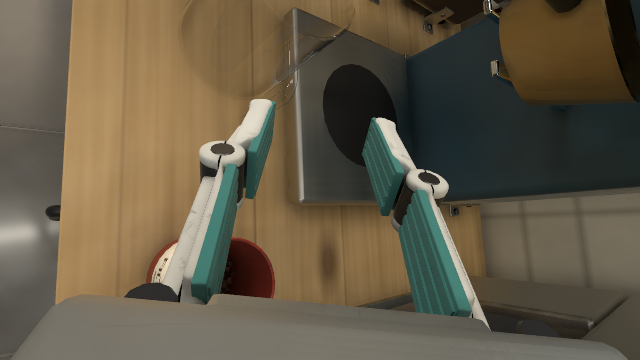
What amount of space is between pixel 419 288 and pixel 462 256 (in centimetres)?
50.2

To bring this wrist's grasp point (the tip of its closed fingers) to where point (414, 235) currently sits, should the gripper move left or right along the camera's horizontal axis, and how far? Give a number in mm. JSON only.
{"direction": "right", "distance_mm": 33}

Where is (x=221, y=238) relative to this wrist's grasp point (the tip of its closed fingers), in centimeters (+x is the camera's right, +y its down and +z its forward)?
(-2.8, 3.5, -8.1)

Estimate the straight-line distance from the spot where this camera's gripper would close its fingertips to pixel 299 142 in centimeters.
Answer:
17.3

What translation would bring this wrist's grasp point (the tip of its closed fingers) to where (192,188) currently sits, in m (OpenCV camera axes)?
(-0.114, 0.026, 0.121)

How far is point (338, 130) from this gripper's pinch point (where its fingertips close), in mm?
210

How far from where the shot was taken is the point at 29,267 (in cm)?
89.9

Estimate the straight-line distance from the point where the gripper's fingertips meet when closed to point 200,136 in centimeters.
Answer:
17.3

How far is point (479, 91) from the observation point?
395mm

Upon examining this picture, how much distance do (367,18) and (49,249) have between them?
104.3 cm

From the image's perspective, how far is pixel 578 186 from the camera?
1.041 feet

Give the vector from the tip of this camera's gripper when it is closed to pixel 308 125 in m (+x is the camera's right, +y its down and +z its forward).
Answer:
(-0.013, -0.039, 0.180)

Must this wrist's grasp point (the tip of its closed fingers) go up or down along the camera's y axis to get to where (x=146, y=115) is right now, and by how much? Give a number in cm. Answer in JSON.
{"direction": "up", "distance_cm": 3.5}

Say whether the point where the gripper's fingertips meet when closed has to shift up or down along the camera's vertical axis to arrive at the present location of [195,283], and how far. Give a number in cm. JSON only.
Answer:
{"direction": "down", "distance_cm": 4.3}

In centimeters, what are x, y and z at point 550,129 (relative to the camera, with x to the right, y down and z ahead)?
(23.6, -5.2, 33.5)

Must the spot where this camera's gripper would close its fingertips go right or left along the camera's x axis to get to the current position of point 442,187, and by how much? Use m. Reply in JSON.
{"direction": "right", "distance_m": 0.047}

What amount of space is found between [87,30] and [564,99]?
363 millimetres

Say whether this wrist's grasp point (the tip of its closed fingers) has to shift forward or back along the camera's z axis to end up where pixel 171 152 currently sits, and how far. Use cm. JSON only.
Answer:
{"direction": "forward", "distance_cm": 11.4}

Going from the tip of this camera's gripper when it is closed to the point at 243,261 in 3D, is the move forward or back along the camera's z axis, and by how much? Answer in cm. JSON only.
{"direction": "forward", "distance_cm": 9.7}

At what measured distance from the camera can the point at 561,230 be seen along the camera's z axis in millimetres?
509
